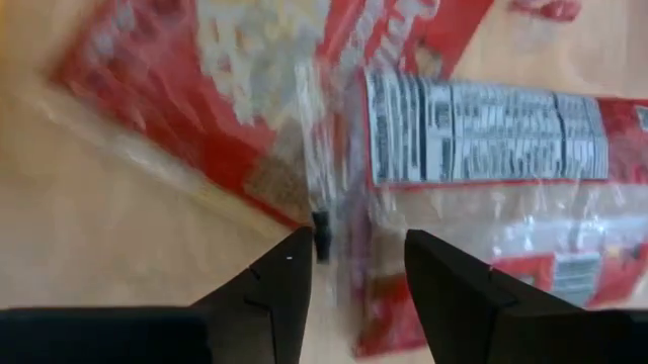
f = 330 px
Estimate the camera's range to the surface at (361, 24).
12.3 centimeters
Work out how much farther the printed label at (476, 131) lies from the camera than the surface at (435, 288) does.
3.4 centimeters
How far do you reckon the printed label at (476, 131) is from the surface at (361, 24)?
5.8 centimeters
